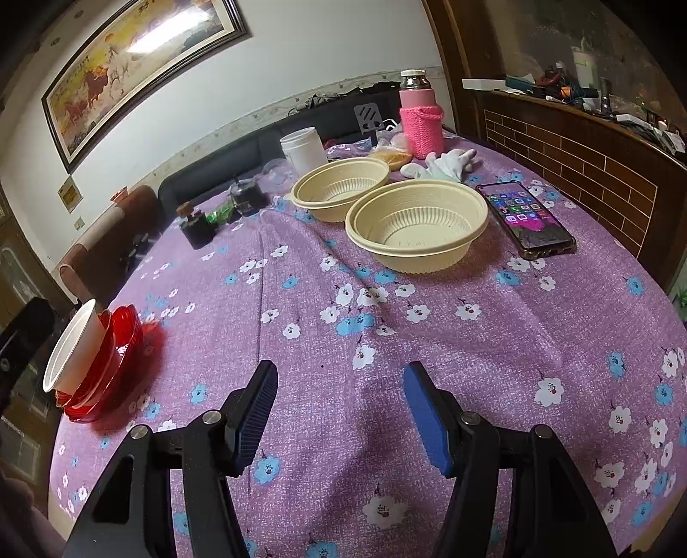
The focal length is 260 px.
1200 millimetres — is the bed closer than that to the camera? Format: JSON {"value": null}
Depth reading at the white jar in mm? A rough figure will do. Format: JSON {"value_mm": 481}
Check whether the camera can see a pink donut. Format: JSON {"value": false}
